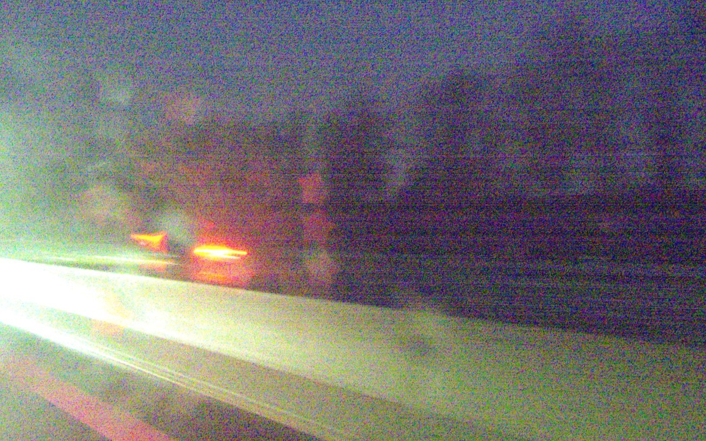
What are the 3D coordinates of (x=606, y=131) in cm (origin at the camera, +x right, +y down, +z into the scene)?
(1851, -633, 3679)

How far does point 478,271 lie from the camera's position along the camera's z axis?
3180 centimetres

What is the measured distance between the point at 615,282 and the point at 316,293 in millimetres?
18132

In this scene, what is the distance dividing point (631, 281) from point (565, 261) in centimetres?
507

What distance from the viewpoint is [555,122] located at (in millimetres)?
36570

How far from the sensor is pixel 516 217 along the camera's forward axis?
123 ft

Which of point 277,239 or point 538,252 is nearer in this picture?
point 538,252

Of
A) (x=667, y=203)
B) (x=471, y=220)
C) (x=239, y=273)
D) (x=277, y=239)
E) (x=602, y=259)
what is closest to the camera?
(x=239, y=273)

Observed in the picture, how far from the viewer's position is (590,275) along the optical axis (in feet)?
90.5

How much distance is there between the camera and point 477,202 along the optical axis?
4141 centimetres

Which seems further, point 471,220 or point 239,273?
point 471,220

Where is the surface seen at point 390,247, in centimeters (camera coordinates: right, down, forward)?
(303, 213, 4003)

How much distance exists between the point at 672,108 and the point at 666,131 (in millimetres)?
6513

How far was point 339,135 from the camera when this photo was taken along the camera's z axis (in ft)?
154

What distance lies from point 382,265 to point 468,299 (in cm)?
2188

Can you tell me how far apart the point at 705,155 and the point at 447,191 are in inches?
674

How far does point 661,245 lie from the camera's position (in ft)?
93.9

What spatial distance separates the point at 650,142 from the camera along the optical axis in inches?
1635

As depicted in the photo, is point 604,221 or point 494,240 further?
point 494,240

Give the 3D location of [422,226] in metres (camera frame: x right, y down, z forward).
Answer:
(5.77, 0.52, 41.38)

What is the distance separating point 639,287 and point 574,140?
14.4 meters

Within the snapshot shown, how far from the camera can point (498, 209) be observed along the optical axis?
39350mm

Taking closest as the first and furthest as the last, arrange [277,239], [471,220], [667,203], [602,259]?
[602,259]
[667,203]
[471,220]
[277,239]
